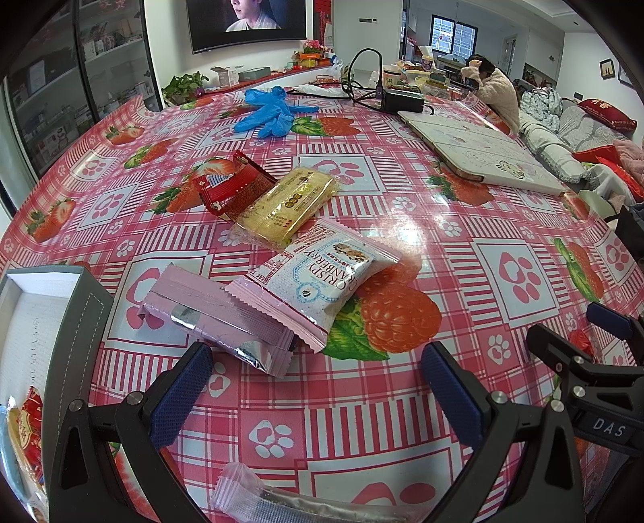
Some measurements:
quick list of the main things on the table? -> snack packets, blue gloves, grey box, black cable
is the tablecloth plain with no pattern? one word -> No
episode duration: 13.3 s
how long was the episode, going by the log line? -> The episode lasted 13.3 s.
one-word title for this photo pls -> Snacks
Determine whether the surface at (387, 207) is located at a distance greater than 9cm from the camera. (Y/N) -> Y
